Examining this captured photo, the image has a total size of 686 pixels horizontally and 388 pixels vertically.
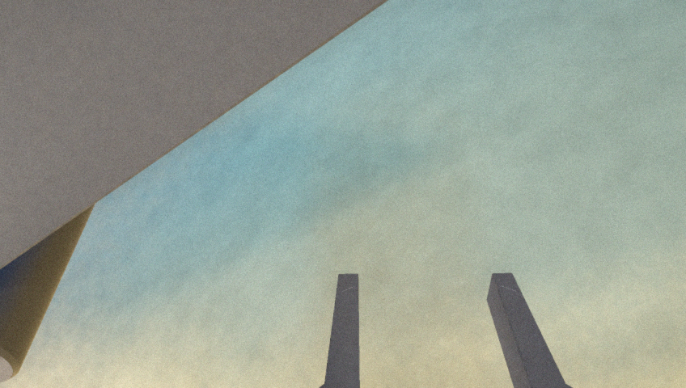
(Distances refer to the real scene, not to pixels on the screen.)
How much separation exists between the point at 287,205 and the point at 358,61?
0.301 metres

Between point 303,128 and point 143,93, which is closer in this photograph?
point 143,93

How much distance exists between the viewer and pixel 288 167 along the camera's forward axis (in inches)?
30.77

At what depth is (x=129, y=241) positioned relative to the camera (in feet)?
3.325

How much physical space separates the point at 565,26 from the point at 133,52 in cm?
55.0

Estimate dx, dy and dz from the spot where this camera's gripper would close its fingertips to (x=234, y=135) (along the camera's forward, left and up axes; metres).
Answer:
(0.867, 0.248, 0.147)

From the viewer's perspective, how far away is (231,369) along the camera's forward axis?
0.590 meters

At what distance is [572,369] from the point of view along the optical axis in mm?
359

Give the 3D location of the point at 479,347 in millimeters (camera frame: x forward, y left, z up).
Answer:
(413, -119, -134)

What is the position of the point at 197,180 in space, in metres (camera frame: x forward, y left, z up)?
(0.973, 0.298, 0.027)

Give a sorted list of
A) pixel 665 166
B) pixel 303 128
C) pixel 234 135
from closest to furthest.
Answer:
pixel 665 166, pixel 303 128, pixel 234 135

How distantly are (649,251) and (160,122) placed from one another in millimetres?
370

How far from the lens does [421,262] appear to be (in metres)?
0.504

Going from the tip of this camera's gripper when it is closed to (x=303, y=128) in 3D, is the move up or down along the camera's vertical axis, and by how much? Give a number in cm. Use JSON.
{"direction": "up", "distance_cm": 13.9}

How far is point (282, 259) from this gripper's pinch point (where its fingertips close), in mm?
545

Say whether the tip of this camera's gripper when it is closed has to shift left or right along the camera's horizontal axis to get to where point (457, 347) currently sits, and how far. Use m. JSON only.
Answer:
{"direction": "right", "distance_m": 0.082}

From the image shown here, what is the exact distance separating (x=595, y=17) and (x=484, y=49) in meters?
0.137

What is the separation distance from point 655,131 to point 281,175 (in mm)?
521

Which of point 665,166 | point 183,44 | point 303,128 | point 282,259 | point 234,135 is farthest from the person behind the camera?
point 234,135

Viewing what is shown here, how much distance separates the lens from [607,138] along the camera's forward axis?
0.451 meters

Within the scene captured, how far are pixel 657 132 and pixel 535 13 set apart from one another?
268 mm

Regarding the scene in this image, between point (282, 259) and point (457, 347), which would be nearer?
point (457, 347)

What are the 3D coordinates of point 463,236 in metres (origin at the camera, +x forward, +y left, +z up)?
(0.490, -0.124, -0.044)

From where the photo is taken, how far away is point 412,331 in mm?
462

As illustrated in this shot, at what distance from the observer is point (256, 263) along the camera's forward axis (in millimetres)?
684

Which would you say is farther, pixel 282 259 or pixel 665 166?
pixel 282 259

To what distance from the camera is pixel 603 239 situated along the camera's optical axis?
0.400 meters
